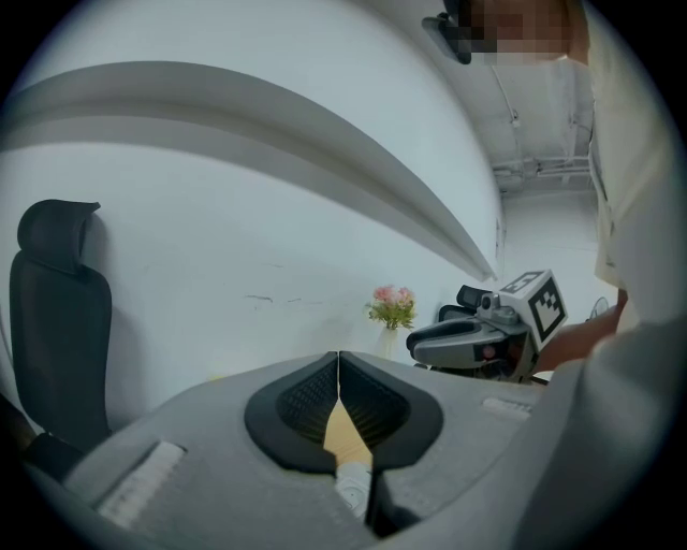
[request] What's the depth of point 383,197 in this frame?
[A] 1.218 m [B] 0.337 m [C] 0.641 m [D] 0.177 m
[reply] C
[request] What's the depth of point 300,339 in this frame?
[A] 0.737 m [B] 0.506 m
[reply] B
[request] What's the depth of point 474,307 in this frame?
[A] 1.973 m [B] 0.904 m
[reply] B
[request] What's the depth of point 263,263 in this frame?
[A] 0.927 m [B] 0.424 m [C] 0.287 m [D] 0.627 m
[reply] B
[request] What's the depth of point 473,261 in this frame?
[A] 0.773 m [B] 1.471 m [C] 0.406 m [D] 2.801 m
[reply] B
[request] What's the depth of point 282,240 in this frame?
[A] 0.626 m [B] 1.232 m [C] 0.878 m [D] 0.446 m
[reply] D
